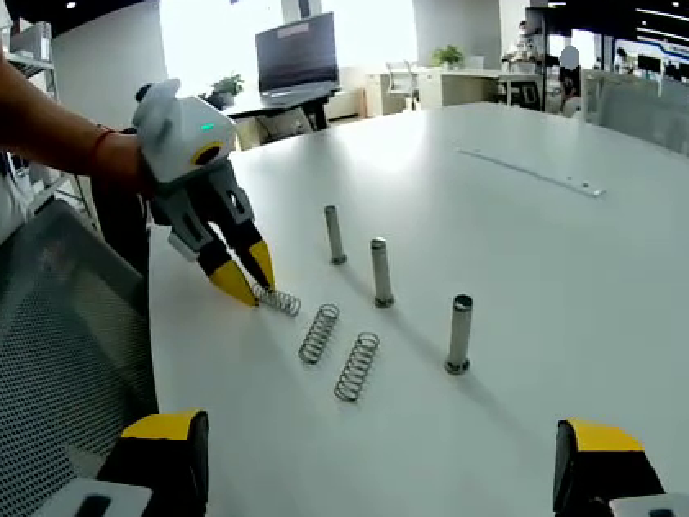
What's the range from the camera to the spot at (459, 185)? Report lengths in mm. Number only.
482
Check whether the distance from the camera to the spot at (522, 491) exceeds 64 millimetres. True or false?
True
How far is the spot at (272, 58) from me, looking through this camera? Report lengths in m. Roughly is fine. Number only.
1.02
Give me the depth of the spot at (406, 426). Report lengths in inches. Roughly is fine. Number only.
7
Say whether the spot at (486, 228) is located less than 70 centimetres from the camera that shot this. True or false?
True
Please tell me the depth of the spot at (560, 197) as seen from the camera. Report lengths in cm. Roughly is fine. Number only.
42
